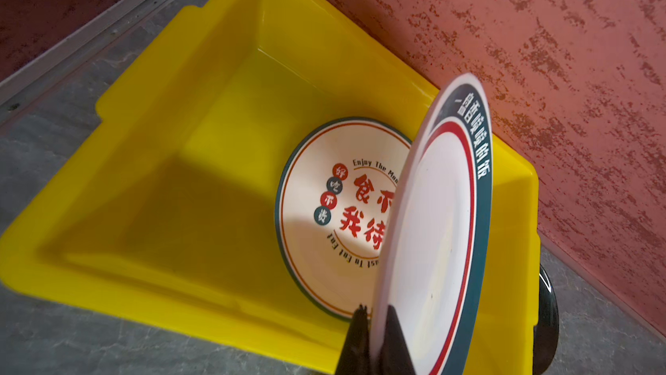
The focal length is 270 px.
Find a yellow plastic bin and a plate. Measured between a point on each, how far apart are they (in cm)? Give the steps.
Yellow plastic bin: pixel (180, 264), depth ≈ 21.6 cm
Plate: pixel (340, 178), depth ≈ 29.0 cm
Difference in the image plane ≈ 13.4 cm
Depth difference = 29.0 - 21.6 = 7.4 cm
Straight-line distance = √(difference in the image plane² + depth difference²) = √(13.4² + 7.4²) = 15.3 cm
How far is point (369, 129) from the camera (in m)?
0.309
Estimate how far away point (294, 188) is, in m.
0.256
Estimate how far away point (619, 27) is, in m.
0.219
